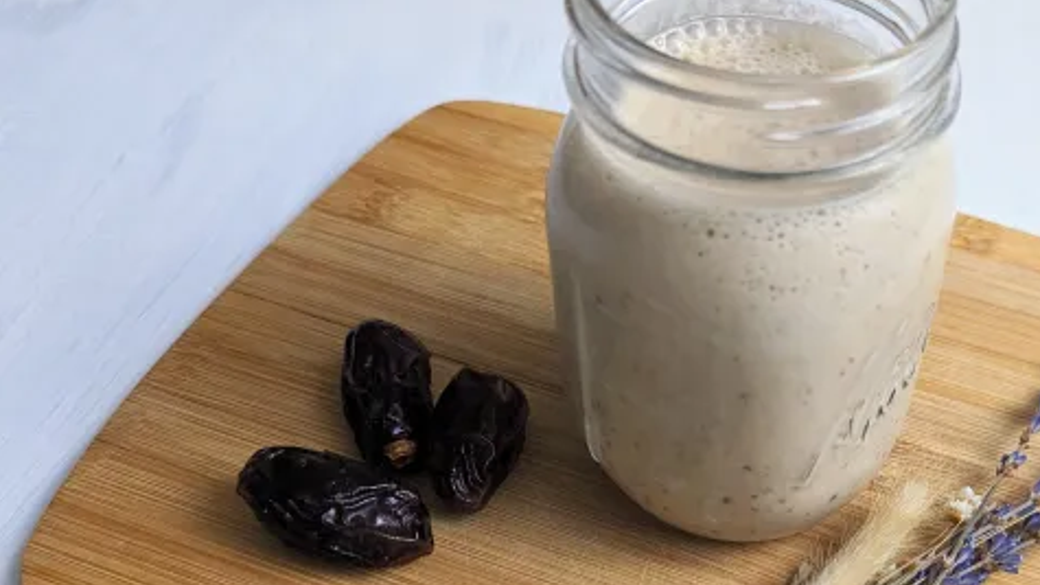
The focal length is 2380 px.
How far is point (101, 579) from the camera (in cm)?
46.8
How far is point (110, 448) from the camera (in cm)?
49.0
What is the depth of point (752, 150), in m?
0.42
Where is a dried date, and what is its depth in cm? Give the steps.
Location: (336, 507)
Opposite edges: (239, 474), (434, 542)
Apparent size = √((434 - 239)² + (542 - 474)²) = 207 px
Actual size ≈ 4.0 cm
Distance from the camera = focal length · actual size / apparent size = 2380 · 4.0 / 207 = 46.0 cm
